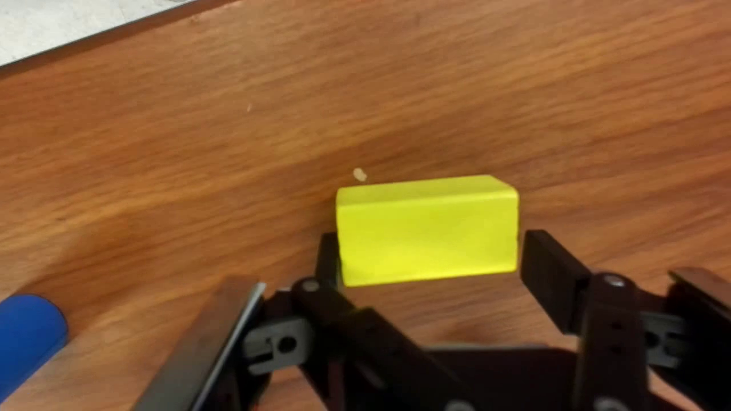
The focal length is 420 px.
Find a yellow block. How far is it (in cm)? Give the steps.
Pixel: (430, 229)
Opposite edges: (338, 237), (517, 221)
Size in the image = √((517 − 338)² + (237 − 221)²) = 180 px
Physical size ≈ 6.1 cm
Distance from the camera = focal length × physical size ÷ size in the image = 420 × 6.1 ÷ 180 = 14.2 cm
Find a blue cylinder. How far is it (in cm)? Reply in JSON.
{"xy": [34, 329], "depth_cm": 16.8}
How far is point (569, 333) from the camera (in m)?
0.133
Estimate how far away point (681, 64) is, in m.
0.155
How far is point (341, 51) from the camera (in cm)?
15.1
